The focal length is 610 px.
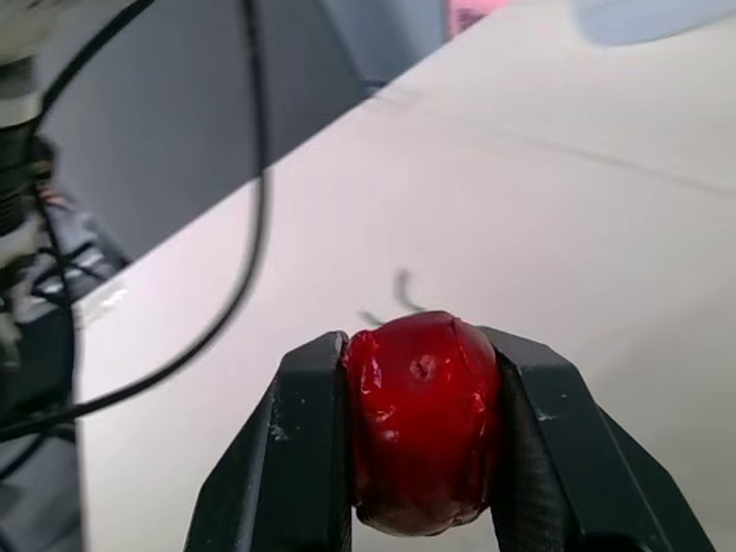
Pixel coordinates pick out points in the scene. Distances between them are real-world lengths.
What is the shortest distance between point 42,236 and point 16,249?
0.018m

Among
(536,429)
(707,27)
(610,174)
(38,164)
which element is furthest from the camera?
(707,27)

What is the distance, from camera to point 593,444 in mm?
64

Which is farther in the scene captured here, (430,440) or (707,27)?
(707,27)

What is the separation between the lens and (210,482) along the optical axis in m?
0.063

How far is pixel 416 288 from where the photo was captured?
367 millimetres

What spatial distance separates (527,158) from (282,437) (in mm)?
389

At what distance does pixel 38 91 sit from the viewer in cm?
19.7

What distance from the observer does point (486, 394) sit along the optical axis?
0.075 metres

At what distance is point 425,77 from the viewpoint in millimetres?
634

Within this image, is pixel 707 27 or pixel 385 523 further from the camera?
pixel 707 27

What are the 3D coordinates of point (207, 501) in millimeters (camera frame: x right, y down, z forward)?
(-17, 23, 61)

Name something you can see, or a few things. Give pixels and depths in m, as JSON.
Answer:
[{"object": "cherry", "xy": [421, 418], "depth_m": 0.073}]

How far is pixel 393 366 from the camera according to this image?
0.255ft

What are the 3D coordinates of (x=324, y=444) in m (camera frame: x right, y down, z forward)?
(-0.005, 0.018, 0.064)

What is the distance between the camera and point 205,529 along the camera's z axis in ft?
0.195

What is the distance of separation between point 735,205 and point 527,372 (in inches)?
10.89

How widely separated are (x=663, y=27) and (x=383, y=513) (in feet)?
1.620
